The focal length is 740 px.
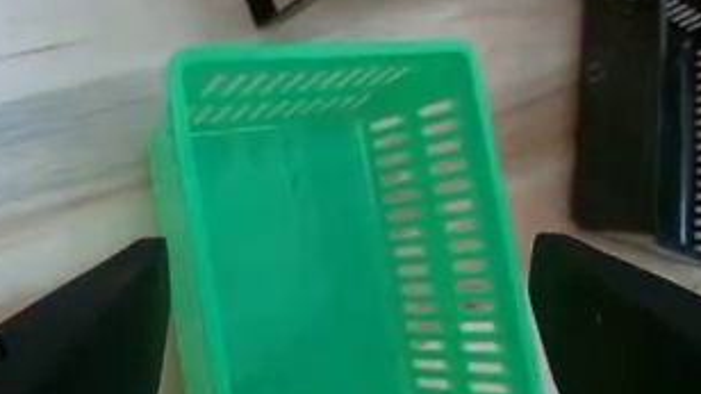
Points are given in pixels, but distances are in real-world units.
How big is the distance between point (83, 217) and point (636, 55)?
24.5cm

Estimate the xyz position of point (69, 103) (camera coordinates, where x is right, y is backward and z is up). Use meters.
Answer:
(-0.091, -0.231, 0.030)

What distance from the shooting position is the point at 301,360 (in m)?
0.271

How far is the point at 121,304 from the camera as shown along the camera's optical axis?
0.269 ft

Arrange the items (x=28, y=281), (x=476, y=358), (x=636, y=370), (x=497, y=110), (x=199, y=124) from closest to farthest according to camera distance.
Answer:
1. (x=636, y=370)
2. (x=28, y=281)
3. (x=199, y=124)
4. (x=476, y=358)
5. (x=497, y=110)

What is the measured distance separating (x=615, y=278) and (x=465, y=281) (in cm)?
18.2

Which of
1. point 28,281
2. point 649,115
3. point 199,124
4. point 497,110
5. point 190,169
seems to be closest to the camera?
point 190,169

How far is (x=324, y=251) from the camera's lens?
28.1 centimetres

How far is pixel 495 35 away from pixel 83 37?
19.4cm

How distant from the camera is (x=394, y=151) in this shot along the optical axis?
289 mm

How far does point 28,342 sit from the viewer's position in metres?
0.070

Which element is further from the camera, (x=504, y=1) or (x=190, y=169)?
(x=504, y=1)

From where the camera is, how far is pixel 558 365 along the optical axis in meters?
0.102

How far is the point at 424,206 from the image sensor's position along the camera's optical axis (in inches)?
11.16

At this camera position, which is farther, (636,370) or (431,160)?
(431,160)

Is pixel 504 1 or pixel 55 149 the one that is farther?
pixel 504 1

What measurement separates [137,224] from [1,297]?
4.8 cm

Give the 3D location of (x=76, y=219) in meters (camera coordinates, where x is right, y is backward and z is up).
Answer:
(-0.088, -0.229, -0.007)

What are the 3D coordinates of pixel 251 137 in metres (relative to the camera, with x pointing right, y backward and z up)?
(-0.037, -0.268, 0.022)

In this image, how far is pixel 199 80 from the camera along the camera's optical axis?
20.8cm

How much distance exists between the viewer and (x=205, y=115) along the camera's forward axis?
238mm

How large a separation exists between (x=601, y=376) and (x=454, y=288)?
18.7cm

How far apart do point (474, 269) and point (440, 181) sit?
0.034 metres
